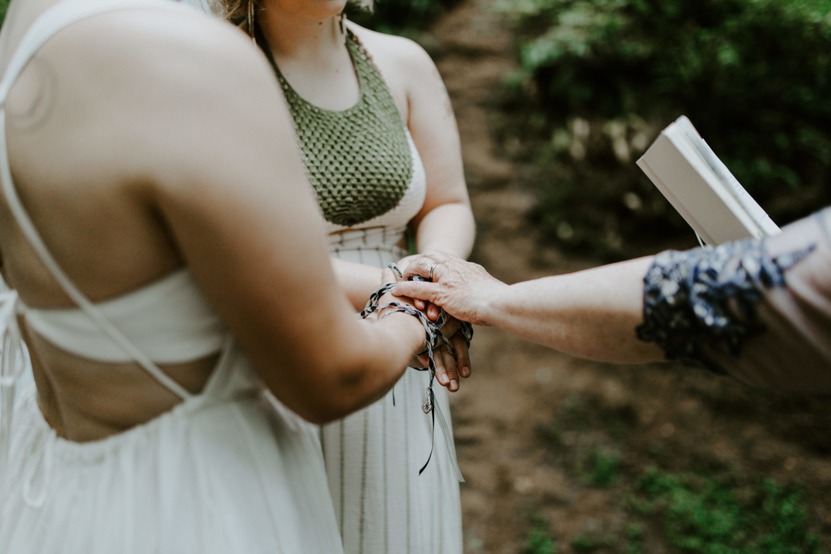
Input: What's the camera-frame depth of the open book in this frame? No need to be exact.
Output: Approx. 44in
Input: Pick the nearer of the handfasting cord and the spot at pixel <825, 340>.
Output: The spot at pixel <825, 340>
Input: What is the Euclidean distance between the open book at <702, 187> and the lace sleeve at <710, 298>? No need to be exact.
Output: Approx. 9in
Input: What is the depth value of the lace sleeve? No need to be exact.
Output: Approx. 38in
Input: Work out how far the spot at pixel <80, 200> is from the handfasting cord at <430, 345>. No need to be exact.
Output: Approx. 23in
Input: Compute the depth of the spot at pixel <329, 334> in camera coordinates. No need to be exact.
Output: Approx. 35in
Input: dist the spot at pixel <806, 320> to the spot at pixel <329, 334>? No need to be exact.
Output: Approx. 21in
